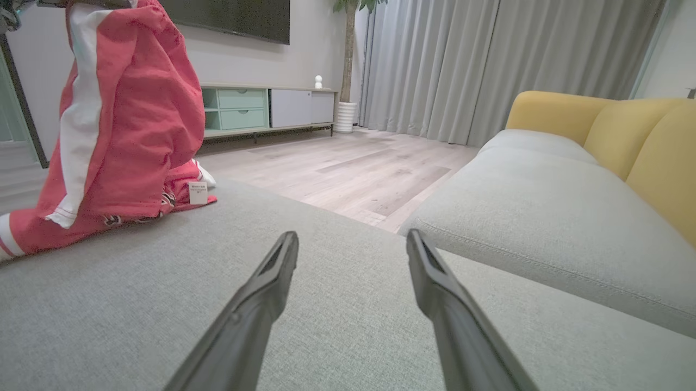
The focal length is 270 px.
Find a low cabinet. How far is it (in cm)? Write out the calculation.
Location: (261, 108)
Endpoints: (269, 86), (271, 131)
Size in the image = √((271 - 269)² + (131 - 86)²) = 45 px
Real size ≈ 36.1 cm
Distance = focal length × real size / size in the image = 270 × 36.1 / 45 = 216.6 cm
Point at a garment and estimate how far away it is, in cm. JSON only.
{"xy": [124, 108], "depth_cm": 29.0}
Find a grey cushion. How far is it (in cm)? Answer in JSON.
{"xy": [163, 315], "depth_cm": 21.5}
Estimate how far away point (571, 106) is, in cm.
200.6
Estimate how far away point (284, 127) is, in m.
2.48
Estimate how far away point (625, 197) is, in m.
0.69
